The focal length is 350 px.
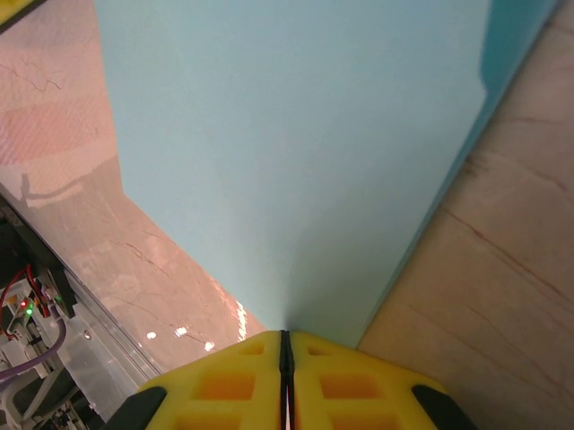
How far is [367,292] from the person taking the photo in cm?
6.8

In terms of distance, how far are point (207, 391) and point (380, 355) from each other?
3.6 cm

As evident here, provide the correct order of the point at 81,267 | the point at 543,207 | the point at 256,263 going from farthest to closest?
the point at 81,267
the point at 256,263
the point at 543,207

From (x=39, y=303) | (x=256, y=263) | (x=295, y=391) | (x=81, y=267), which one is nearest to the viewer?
(x=295, y=391)

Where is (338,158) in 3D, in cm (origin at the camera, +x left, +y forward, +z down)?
(-0.9, 5.9, -1.0)

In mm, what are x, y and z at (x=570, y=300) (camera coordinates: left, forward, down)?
(-37, 44, 11)

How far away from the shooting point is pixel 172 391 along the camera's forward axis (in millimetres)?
62

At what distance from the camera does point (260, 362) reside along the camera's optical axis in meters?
0.072

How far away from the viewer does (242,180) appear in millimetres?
80

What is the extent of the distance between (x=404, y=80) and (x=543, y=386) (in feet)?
0.160

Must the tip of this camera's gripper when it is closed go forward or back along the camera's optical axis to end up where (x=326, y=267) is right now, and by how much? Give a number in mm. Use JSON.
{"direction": "back", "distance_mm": 20}

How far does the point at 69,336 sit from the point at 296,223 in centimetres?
47.2

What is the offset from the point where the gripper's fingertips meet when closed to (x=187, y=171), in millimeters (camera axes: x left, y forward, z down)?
(27, 1, -47)

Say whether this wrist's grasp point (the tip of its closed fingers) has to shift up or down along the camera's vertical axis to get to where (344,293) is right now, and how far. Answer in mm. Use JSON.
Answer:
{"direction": "up", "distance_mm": 19}

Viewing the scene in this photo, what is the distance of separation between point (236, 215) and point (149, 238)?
2.40 inches

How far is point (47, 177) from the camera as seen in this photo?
20.3 cm

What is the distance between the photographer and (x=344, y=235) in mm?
66

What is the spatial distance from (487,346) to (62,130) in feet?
0.557

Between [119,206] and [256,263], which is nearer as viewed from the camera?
[256,263]

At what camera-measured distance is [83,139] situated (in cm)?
13.7

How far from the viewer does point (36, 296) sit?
354mm

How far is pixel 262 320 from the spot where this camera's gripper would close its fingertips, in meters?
0.012

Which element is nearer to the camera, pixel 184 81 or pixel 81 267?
pixel 184 81

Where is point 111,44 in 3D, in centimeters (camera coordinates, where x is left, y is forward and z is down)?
(4.6, 9.4, -4.6)

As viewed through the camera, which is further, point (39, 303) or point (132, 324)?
point (39, 303)

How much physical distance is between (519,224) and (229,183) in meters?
0.059

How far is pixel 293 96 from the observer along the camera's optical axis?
6.0 cm
